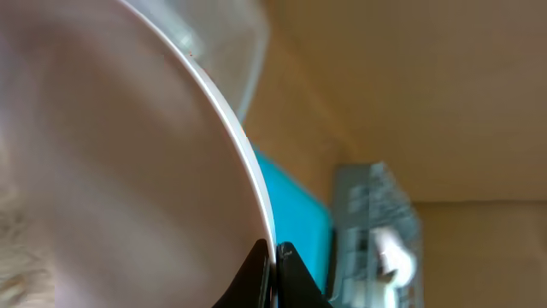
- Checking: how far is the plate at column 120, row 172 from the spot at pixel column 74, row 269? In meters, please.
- 0.048 m
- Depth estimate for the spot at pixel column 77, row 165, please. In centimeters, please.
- 11.6 cm
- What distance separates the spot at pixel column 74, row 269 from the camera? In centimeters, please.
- 11.8 cm
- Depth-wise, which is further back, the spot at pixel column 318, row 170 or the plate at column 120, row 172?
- the spot at pixel column 318, row 170
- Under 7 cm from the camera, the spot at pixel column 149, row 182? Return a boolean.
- false
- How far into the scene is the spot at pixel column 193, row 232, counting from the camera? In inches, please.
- 4.3 in
